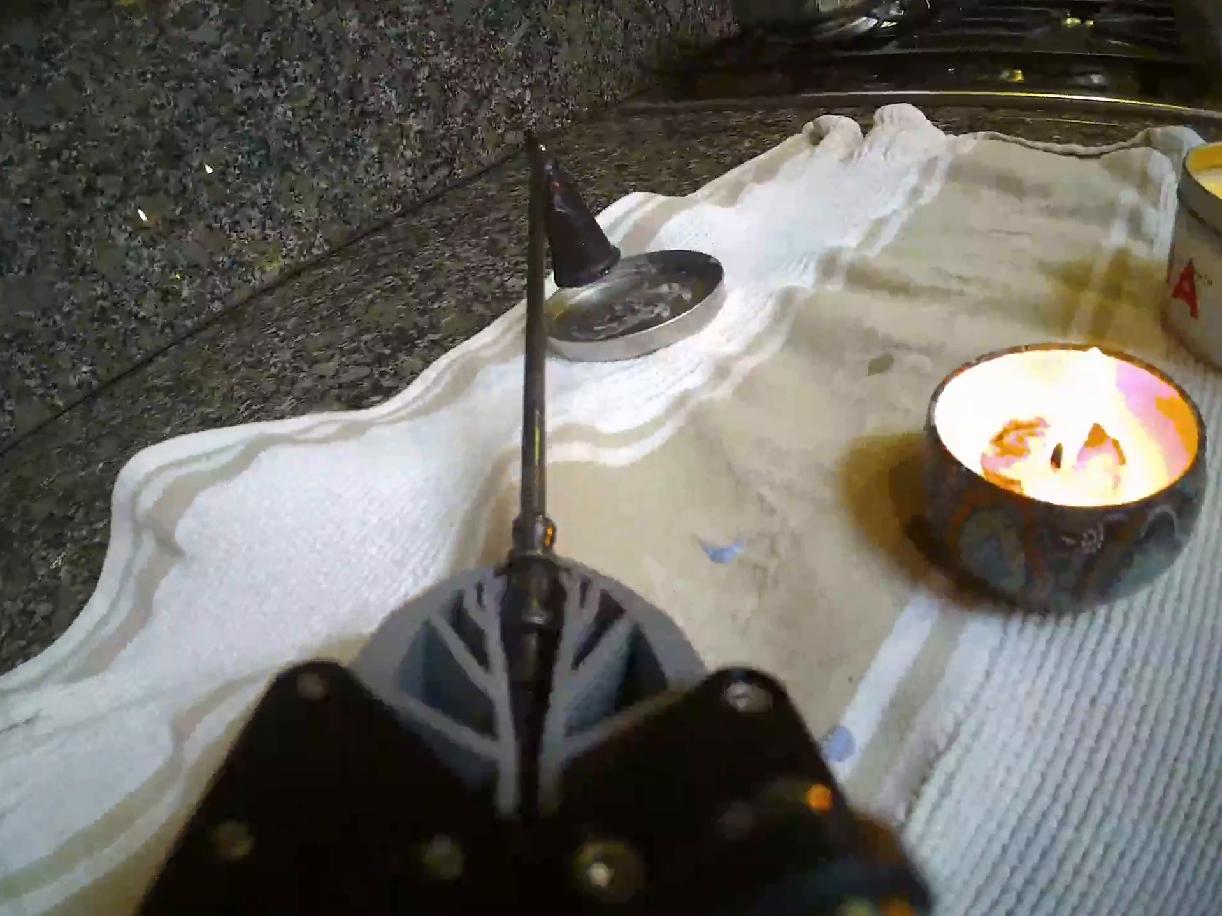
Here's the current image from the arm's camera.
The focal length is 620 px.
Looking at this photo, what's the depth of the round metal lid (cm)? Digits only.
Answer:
25.9
